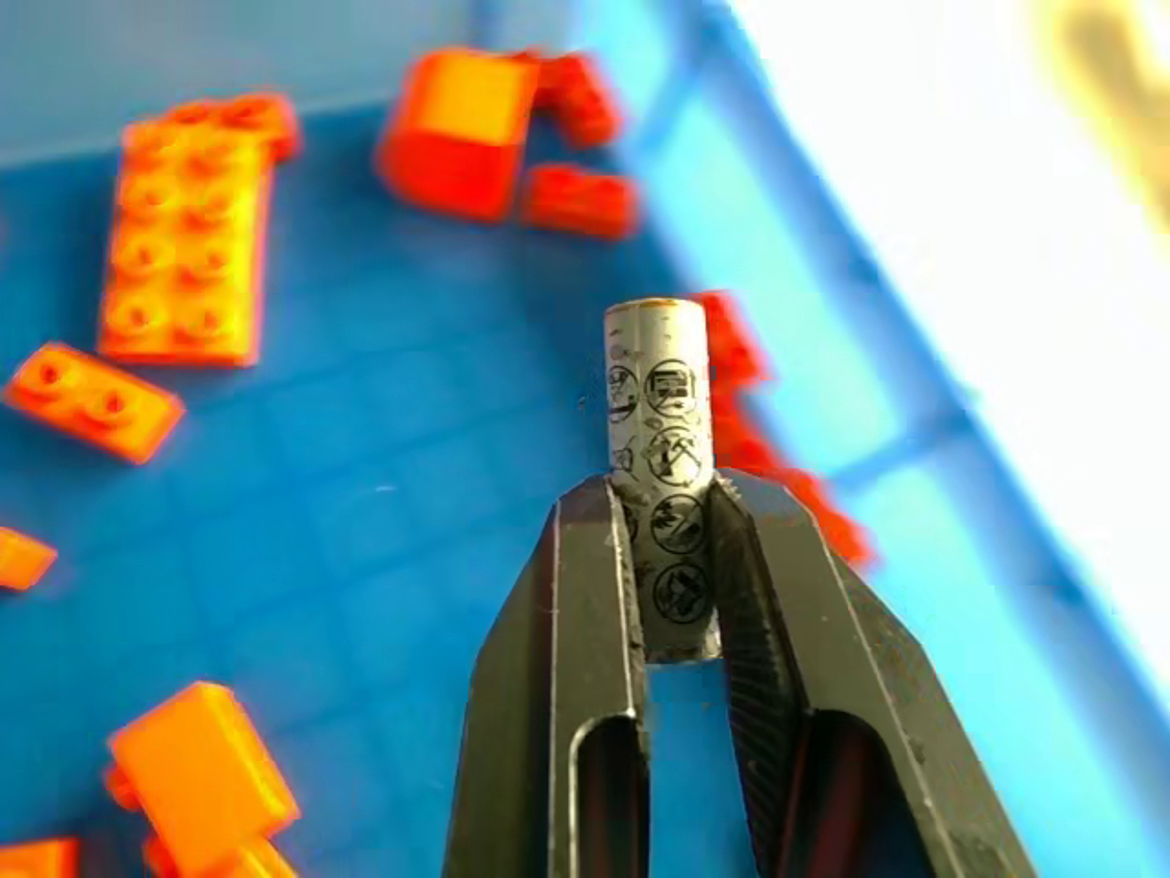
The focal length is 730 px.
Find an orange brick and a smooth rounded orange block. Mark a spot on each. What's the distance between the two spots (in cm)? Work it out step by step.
Orange brick: pixel (63, 388), depth ~ 15.5 cm
Smooth rounded orange block: pixel (192, 763), depth ~ 13.2 cm
Gap across the image ~ 8.1 cm
Depth gap = 15.5 - 13.2 = 2.3 cm
Straight-line distance = sqrt(gap across the image**2 + depth gap**2) = sqrt(8.1**2 + 2.3**2) = 8.4 cm
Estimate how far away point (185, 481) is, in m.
0.162
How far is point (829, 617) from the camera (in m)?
0.067
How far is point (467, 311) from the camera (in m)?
0.190
